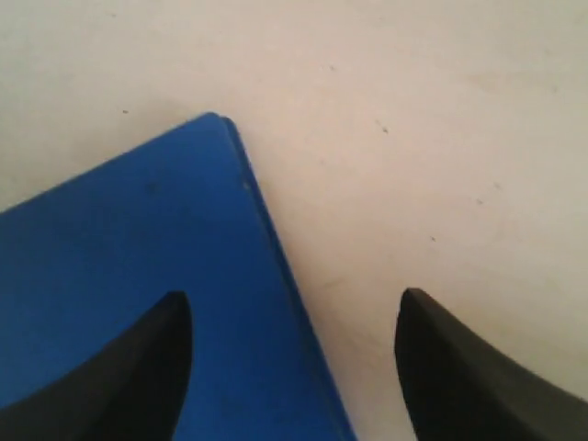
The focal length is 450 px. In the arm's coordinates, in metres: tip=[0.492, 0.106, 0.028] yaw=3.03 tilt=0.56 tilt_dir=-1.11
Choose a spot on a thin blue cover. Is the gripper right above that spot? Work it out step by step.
Thin blue cover: pixel (170, 216)
Going straight down, the gripper lands at: (315, 309)
Error right in the image ≈ -0.053 m
Error up in the image ≈ 0.029 m
Image right, in the arm's axes = (cos(yaw), sin(yaw)) = (cos(3.03), sin(3.03)) = (-0.994, 0.111)
Image up, in the arm's axes = (-sin(yaw), cos(yaw)) = (-0.111, -0.994)
Move = error right · image right + error up · image up = -0.053 · (-0.994, 0.111) + 0.029 · (-0.111, -0.994) = (0.049, -0.035) m
Goal = tip + move = (0.492, 0.106) + (0.049, -0.035) = (0.541, 0.071) m
Distance to move = √(0.049² + (-0.035)²) = 0.060 m
Lined up (within 0.02 m)? 0.060 ≥ 0.02, so no
